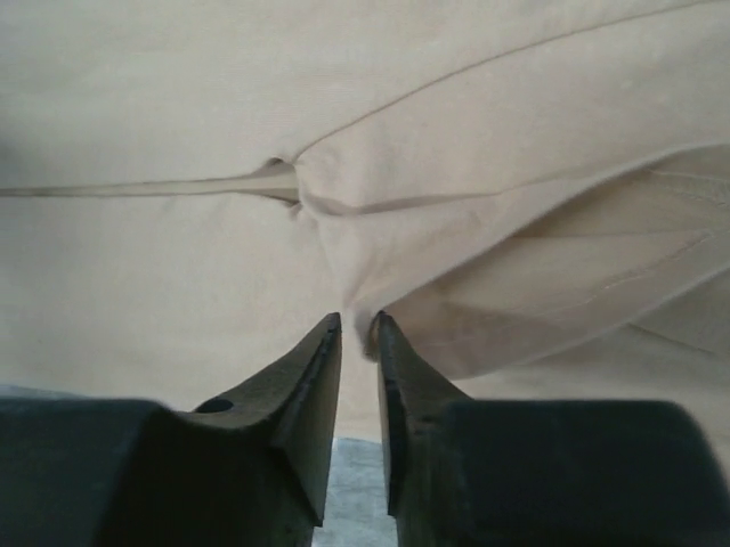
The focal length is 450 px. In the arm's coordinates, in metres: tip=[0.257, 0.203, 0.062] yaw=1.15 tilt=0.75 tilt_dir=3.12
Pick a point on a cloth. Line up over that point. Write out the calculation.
Cloth: at (505, 168)
Going straight down, the gripper lands at: (382, 307)
Gap right in the picture ≈ 0.040 m
Gap up in the picture ≈ 0.053 m
Picture right, in the arm's axes = (cos(yaw), sin(yaw)) = (cos(1.15), sin(1.15)) = (0.408, 0.913)
Picture up, in the arm's axes = (-sin(yaw), cos(yaw)) = (-0.913, 0.408)
Move = gap right * picture right + gap up * picture up = 0.040 * (0.408, 0.913) + 0.053 * (-0.913, 0.408) = (-0.032, 0.058) m
New position = tip + move = (0.257, 0.203) + (-0.032, 0.058) = (0.225, 0.261) m
Distance to move = sqrt((-0.032)^2 + 0.058^2) = 0.066 m
Lined up to begin with (within 0.02 m)? 0.066 >= 0.02, so no
